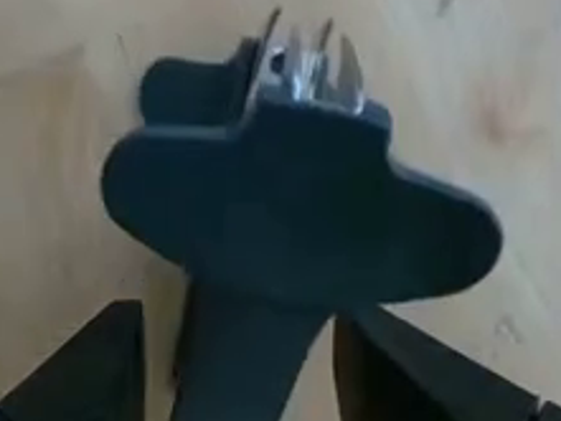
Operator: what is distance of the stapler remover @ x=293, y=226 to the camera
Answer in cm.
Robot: 8.4 cm
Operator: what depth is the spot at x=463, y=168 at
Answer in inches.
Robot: 5.0 in
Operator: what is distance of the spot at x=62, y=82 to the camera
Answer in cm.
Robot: 11.8 cm
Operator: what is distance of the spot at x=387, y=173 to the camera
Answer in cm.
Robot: 8.1 cm
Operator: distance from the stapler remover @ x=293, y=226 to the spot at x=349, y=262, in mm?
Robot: 8 mm
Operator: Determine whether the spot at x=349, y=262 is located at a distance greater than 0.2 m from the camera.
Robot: no
